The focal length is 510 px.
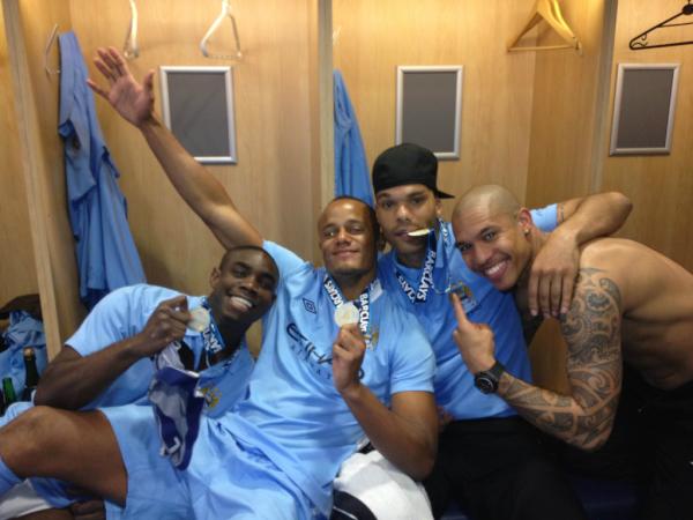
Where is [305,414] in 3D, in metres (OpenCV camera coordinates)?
(-0.13, 0.48, 1.60)

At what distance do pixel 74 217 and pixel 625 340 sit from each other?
232 cm

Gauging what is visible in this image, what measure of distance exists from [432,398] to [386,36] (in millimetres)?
2011

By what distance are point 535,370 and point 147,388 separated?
2093mm

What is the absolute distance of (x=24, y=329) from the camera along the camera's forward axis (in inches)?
97.2

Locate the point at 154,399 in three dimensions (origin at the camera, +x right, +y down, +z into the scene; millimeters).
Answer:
(-547, 396, 1460)

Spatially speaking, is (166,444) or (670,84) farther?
(670,84)

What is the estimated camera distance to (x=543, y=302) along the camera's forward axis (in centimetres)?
150

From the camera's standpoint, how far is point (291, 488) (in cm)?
146

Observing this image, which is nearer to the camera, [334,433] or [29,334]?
[334,433]

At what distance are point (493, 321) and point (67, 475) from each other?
4.61 feet

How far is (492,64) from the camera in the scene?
2844 millimetres

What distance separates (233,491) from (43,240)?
4.51 feet

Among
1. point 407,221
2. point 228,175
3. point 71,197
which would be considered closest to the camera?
point 407,221

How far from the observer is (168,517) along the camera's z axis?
1.50 metres

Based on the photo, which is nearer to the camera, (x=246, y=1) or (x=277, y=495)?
(x=277, y=495)

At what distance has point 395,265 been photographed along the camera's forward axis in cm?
187

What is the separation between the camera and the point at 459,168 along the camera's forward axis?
9.69ft

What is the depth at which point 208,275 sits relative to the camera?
9.60 feet

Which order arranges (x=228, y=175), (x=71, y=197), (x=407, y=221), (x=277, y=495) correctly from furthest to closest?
(x=228, y=175) > (x=71, y=197) > (x=407, y=221) > (x=277, y=495)

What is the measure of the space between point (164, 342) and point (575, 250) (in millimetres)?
1253

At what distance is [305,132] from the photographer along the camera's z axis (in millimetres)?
2830

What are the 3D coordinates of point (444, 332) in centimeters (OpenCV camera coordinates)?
(35, 26, 182)
